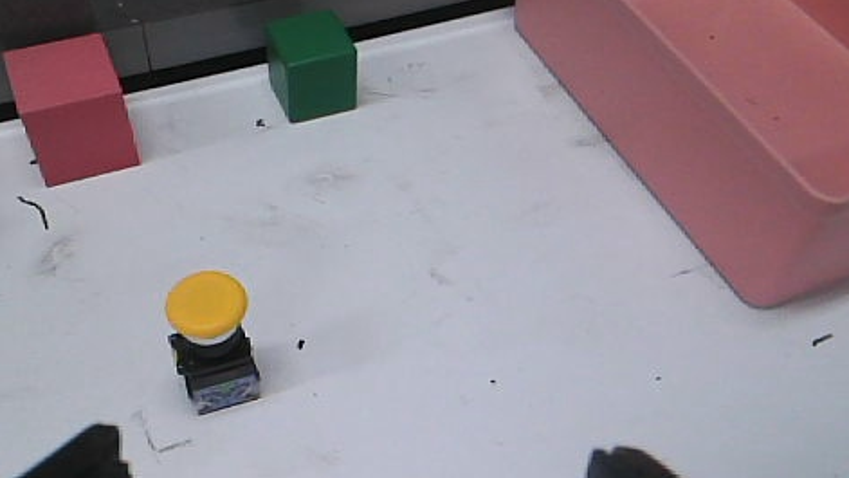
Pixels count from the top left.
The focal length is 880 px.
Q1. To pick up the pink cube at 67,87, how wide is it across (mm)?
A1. 57 millimetres

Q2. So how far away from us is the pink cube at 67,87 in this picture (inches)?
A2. 20.4 inches

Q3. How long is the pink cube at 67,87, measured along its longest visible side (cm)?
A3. 8.2 centimetres

